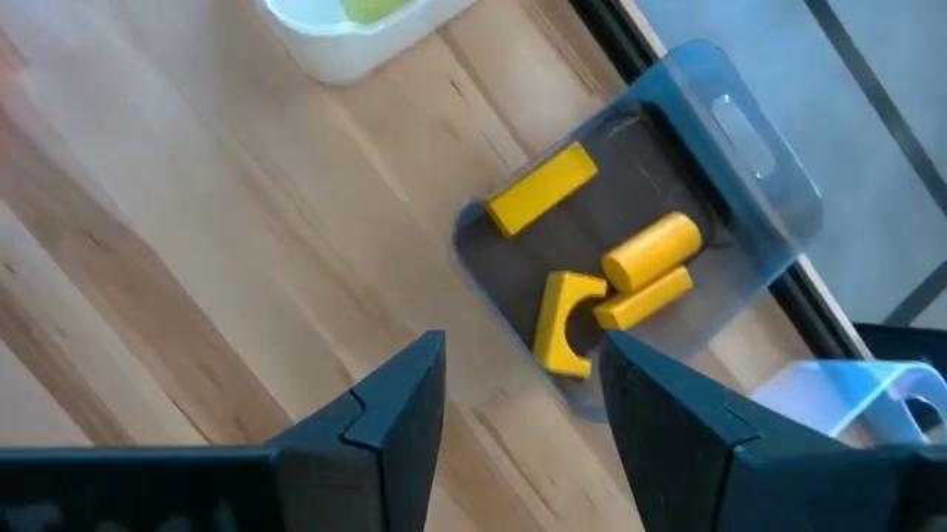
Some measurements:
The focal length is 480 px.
**Question:** Please state the horizontal and vertical adjustment that aligns the gripper's axis with the dark grey bin at x=650, y=163. Tell me briefly.
**Answer:** 0.110m right and 0.005m up in the gripper's own frame.

**Question:** how far do the fingers have to go forward to get to the dark grey bin at x=650, y=163
Answer in a sentence.
**Answer:** The dark grey bin at x=650, y=163 is 0.255m ahead.

